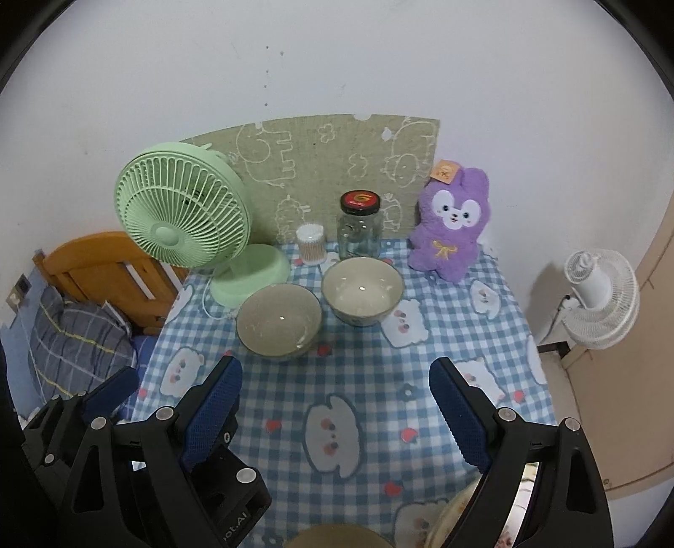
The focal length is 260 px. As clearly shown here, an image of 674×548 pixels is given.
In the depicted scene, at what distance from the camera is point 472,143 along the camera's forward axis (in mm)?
392

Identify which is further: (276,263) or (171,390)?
(276,263)

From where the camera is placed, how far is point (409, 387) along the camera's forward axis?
35.2 centimetres

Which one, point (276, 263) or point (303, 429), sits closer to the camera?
point (303, 429)

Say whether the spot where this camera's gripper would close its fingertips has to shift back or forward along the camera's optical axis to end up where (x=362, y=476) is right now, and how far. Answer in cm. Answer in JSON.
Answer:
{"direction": "forward", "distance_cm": 14.1}

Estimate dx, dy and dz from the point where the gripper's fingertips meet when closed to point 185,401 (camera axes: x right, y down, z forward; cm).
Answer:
(-5.5, 0.4, -5.3)

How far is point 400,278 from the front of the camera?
1.322 ft

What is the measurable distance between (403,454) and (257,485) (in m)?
0.297

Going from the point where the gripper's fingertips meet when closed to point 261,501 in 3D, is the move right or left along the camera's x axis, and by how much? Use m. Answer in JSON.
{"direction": "left", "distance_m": 0.026}

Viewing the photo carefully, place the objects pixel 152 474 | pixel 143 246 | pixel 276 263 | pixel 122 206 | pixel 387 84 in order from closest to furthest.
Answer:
pixel 152 474
pixel 122 206
pixel 143 246
pixel 387 84
pixel 276 263

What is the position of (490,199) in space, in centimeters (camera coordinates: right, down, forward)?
(34.5, -20.0, 47.7)

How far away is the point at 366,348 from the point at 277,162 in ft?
1.225

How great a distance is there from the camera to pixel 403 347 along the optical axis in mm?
398

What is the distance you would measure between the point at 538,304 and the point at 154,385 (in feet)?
3.786

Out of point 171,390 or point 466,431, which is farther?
point 171,390

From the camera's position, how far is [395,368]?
37.5 centimetres

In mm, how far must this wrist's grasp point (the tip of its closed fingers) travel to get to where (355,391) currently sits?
254

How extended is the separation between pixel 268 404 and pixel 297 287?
185mm

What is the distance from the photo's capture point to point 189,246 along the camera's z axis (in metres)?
0.304

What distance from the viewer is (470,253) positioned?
0.440 metres

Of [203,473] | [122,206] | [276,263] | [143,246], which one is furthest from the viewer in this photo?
[276,263]

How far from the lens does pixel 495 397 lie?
321 millimetres

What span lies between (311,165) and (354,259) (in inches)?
7.83

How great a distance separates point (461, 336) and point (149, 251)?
0.517 metres

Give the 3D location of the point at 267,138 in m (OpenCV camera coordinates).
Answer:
(-0.125, -0.275, 0.407)

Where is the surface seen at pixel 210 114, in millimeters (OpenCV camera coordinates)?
(-229, -322, 357)

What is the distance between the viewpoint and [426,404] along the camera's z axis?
0.331 m
